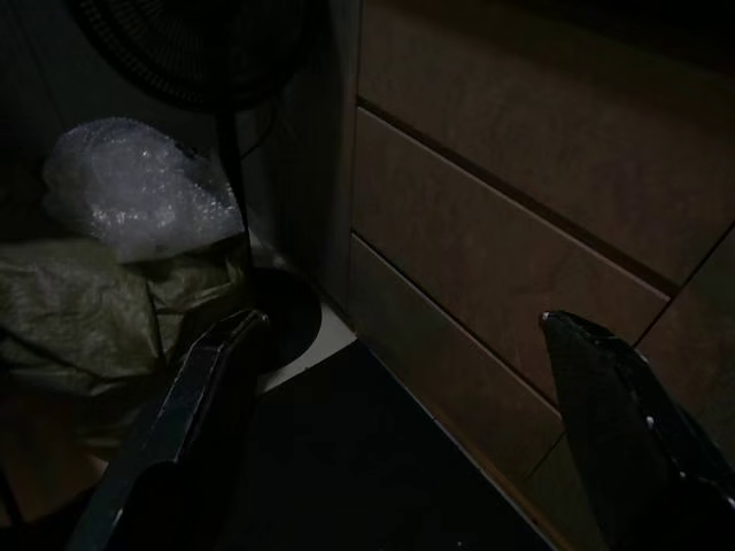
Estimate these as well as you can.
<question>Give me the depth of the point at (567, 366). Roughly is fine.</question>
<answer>about 10 cm</answer>
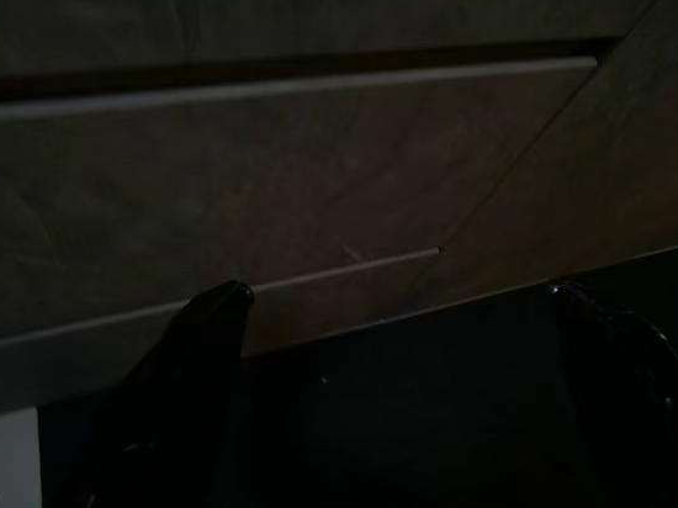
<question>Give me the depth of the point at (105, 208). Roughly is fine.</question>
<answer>about 27 cm</answer>
